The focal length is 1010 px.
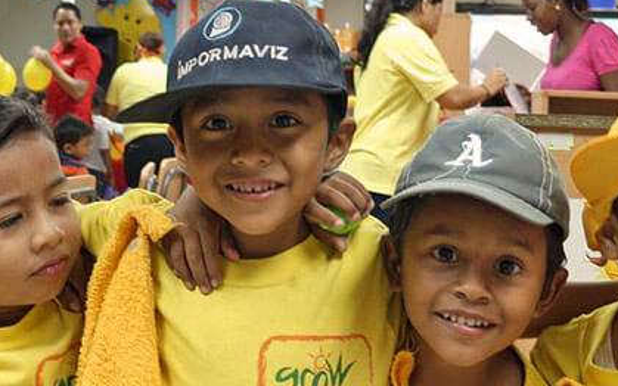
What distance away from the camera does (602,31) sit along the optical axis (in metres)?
4.29

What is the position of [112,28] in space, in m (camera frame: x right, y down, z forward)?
(-2.02, -1.69, 10.42)

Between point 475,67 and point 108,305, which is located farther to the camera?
point 475,67

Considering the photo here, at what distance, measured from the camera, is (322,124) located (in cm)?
122

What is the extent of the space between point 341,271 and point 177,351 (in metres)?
0.22

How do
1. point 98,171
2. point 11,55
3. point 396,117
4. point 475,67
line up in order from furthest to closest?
point 11,55 > point 98,171 > point 475,67 > point 396,117

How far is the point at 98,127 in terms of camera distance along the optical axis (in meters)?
6.96

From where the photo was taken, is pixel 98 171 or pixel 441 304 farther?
pixel 98 171

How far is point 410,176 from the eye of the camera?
3.86 ft

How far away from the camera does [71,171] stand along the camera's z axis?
5287 mm

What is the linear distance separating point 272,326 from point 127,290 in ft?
0.57

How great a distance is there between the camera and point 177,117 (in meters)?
1.24

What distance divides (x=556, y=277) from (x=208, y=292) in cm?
42

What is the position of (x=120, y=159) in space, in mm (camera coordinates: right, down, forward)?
(-1445, -253, 7698)

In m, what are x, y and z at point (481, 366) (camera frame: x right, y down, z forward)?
(0.21, 0.21, 1.20)

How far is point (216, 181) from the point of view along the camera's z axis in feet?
3.87

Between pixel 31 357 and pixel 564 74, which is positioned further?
pixel 564 74

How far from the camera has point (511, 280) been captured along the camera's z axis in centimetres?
114

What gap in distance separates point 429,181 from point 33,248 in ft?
1.53

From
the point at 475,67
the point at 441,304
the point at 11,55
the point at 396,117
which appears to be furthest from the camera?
the point at 11,55

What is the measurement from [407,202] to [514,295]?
16 centimetres

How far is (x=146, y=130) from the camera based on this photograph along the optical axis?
17.5ft

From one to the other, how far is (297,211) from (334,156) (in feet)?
0.35
